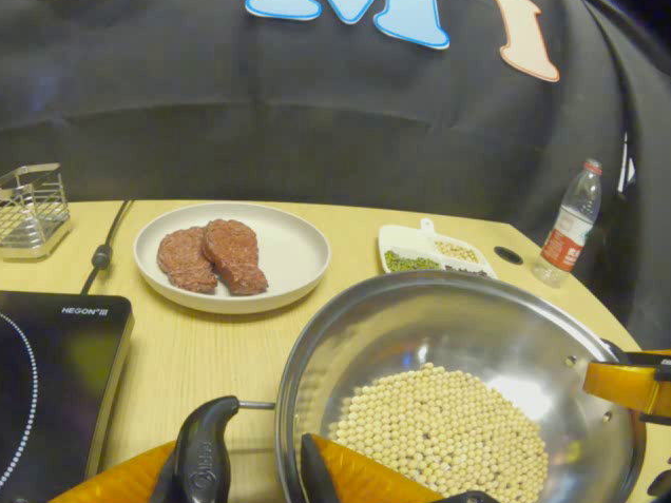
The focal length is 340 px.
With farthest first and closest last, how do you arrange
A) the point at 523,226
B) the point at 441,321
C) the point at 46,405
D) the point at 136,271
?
the point at 523,226 → the point at 136,271 → the point at 441,321 → the point at 46,405

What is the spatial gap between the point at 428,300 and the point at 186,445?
0.691 ft

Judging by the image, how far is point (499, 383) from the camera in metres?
0.25

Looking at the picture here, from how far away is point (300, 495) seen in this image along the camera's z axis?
92 mm

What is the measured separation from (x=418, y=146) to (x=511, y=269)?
12.05 inches

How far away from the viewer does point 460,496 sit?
71 mm

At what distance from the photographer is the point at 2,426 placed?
8.6cm

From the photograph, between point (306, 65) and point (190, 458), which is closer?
point (190, 458)

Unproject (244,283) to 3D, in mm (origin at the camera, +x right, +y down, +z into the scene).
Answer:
(-86, 34, 311)

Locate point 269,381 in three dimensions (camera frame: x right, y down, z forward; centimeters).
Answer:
(-4.7, 11.4, 23.9)

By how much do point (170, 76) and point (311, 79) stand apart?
228 millimetres

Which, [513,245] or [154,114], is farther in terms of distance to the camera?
[513,245]

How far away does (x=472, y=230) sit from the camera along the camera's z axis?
25.22 inches

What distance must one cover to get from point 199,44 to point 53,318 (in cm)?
48.9

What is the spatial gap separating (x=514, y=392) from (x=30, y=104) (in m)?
0.77

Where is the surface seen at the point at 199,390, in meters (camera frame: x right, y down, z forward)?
(-0.095, 0.116, 0.212)

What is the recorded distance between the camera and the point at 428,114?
0.59 m

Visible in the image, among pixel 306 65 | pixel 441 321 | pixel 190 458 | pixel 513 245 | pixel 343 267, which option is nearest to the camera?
pixel 190 458

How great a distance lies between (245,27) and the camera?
41.4 cm

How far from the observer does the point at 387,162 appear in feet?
2.04

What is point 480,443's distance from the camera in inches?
7.57

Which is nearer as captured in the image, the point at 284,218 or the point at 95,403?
the point at 95,403

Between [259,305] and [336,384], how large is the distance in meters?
0.11
